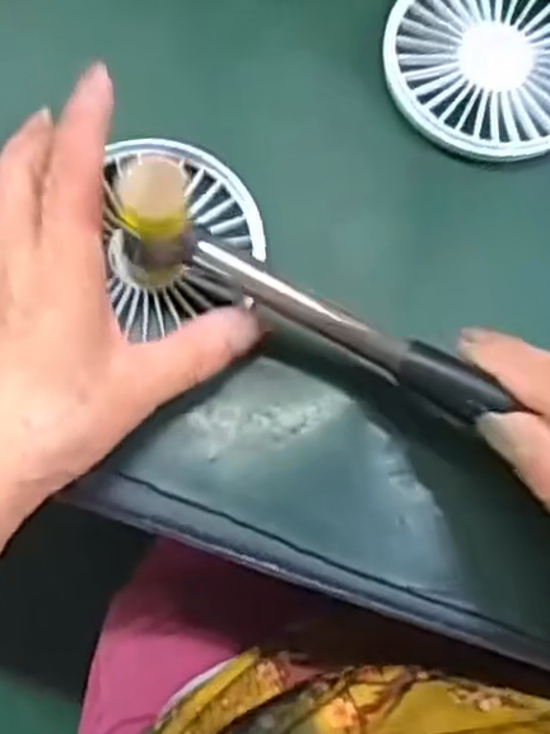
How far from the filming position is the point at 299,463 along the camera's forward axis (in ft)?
1.13

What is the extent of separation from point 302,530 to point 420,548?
0.04 m

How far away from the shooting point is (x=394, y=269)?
38.1 centimetres

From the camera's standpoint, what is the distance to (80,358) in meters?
0.30

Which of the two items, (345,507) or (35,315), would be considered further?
(345,507)

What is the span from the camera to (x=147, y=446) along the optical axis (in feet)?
1.13

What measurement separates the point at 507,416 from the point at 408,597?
8.5 cm

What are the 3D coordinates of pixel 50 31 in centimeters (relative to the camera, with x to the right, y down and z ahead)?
(-9.4, -14.1, 37.4)

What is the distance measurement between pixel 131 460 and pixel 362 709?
0.14m

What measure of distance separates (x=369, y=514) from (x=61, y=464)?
0.12 meters

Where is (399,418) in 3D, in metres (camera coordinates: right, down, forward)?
(0.047, 0.020, 0.355)

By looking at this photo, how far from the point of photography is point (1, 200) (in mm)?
318

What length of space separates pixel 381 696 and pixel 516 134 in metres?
0.23

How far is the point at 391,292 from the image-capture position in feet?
1.24

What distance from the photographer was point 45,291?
29.9 centimetres

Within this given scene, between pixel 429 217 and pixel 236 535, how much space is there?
152mm

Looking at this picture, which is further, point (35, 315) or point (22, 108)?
point (22, 108)

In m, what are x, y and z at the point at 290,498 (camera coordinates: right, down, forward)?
(0.005, 0.049, 0.341)

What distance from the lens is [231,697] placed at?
1.516 ft

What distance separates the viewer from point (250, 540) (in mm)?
340
